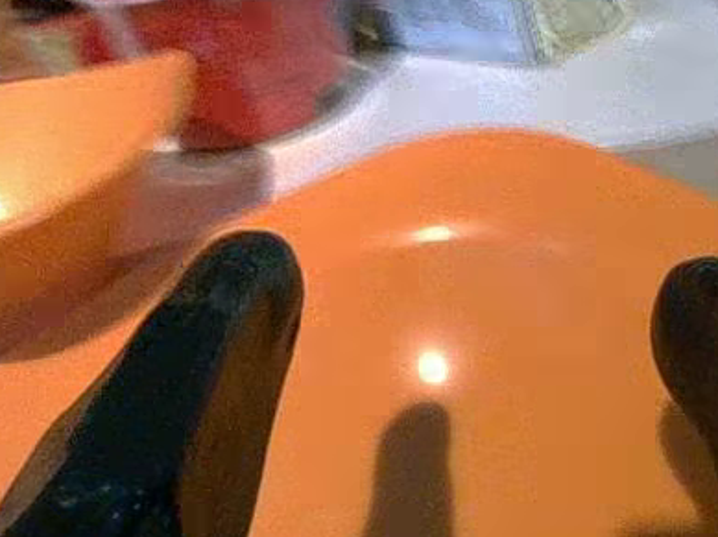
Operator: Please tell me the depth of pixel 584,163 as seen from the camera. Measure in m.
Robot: 0.204
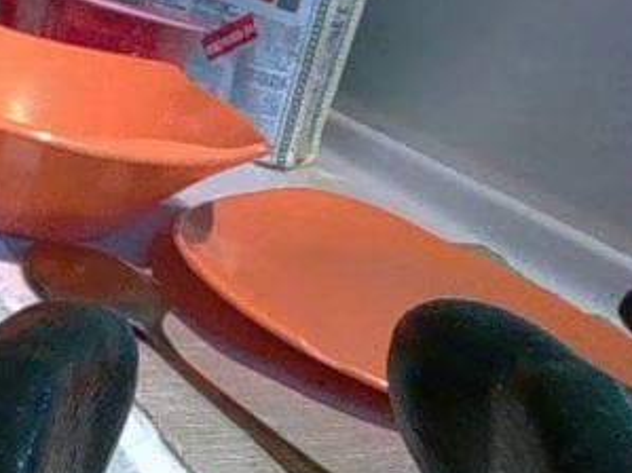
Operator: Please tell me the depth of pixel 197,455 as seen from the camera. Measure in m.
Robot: 0.218
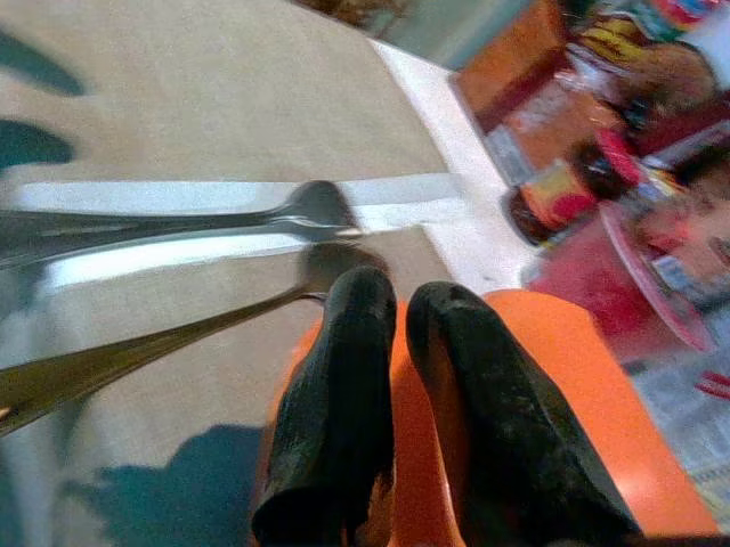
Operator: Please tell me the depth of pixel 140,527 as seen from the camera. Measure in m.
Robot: 0.131
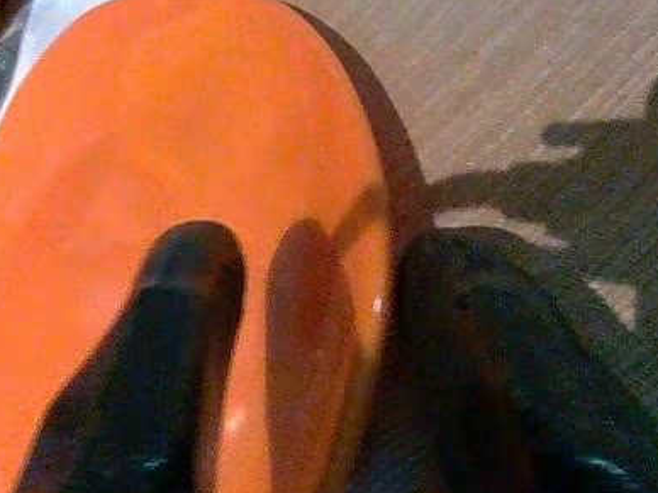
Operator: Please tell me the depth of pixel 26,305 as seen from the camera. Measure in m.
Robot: 0.209
